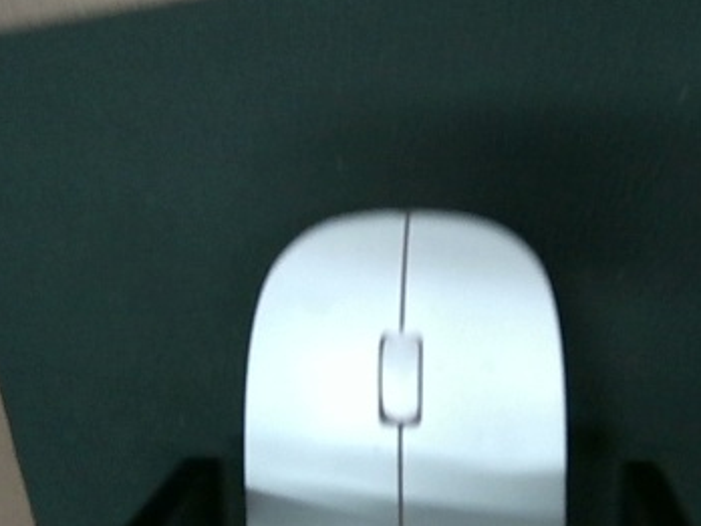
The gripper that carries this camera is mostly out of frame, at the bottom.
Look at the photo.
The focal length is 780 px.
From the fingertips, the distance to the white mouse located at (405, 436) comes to 47 millimetres.
